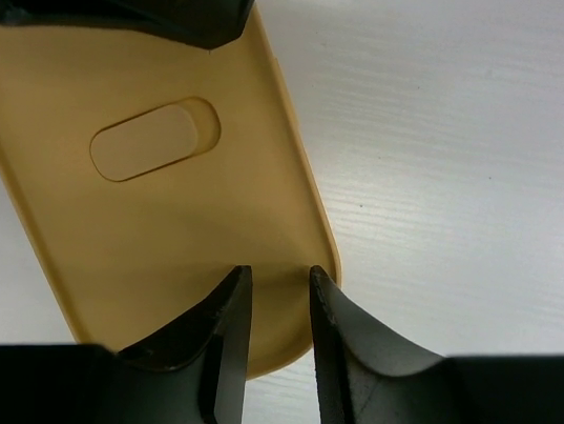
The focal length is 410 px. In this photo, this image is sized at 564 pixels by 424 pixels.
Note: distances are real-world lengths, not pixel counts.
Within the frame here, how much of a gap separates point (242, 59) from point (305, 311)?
9.0 cm

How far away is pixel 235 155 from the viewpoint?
140mm

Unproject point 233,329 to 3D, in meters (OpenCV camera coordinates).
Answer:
(-0.012, 0.029, 0.101)

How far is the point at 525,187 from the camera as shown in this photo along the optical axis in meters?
0.191

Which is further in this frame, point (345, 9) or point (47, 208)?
point (345, 9)

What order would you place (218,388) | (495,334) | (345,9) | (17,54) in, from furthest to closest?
(495,334) > (345,9) > (17,54) > (218,388)

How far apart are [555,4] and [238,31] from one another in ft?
0.478

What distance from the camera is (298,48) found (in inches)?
7.03

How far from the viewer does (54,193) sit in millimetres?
142

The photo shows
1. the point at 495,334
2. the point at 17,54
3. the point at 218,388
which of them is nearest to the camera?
the point at 218,388

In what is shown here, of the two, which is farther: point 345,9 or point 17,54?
point 345,9

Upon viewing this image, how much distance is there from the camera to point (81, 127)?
139mm

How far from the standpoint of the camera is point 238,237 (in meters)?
0.145

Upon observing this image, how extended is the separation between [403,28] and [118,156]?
0.425 ft

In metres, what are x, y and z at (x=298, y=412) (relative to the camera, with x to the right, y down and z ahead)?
(0.009, 0.103, 0.207)

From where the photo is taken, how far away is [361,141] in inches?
7.30

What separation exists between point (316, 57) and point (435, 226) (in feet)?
0.308

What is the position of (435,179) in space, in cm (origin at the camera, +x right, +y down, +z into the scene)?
(7.0, -1.5, 18.9)

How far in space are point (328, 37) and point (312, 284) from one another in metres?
0.111

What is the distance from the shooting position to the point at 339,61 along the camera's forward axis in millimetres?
180

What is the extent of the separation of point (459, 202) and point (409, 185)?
0.083 feet

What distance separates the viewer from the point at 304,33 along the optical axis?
0.583ft

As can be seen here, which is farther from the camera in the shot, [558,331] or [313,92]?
[558,331]
